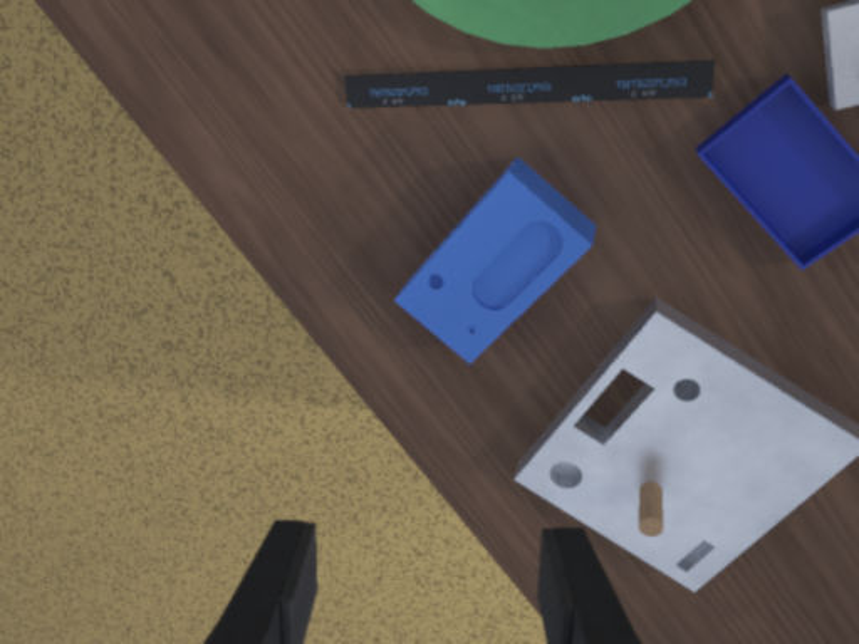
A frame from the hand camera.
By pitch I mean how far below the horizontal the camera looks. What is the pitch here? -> Roughly 59 deg.
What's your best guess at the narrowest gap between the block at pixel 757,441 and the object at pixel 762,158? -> Roughly 6 cm.
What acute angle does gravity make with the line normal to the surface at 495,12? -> Roughly 19 deg.
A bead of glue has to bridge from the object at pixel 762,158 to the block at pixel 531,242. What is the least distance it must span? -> Roughly 7 cm.
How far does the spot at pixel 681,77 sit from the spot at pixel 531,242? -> Roughly 11 cm.
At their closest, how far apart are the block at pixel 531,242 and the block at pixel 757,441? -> Roughly 5 cm.
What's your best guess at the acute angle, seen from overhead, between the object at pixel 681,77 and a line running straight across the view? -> Roughly 5 deg.
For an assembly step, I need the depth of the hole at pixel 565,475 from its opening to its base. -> Roughly 1 cm.
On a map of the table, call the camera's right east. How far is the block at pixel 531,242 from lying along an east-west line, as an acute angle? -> Roughly 52 deg.
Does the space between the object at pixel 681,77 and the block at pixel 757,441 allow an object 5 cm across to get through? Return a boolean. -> True
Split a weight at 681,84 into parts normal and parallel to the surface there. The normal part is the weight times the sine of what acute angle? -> Roughly 90 deg.
